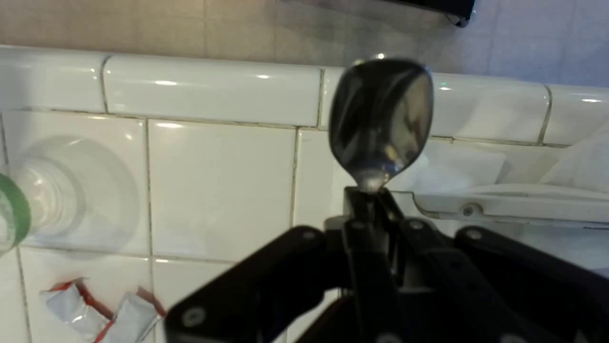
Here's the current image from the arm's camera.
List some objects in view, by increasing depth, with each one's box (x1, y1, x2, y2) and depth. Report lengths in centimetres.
- clear plastic bottle: [0, 158, 77, 256], 27.3 cm
- torn white red packet: [40, 282, 164, 343], 28.3 cm

